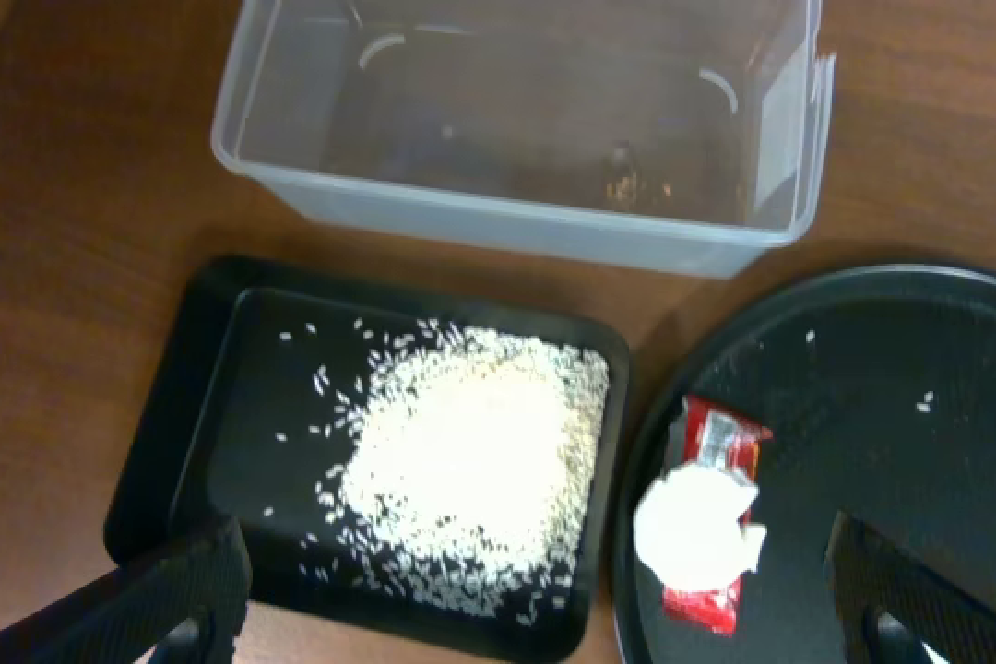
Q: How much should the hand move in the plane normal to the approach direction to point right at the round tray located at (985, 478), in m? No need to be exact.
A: Right 0.27 m, down 0.16 m.
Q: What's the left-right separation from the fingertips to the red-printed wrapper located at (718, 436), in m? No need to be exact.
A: Right 0.10 m.
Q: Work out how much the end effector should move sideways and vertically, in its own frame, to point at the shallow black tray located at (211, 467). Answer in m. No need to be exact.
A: Left 0.21 m, down 0.17 m.
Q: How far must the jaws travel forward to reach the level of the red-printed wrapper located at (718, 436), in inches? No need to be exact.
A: 8 in.
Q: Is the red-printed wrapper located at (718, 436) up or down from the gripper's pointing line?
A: Down.
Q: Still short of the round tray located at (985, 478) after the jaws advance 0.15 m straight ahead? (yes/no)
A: Yes.
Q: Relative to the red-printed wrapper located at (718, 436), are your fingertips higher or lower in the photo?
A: Lower.
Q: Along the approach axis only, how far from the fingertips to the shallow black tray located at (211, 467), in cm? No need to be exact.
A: 23 cm.
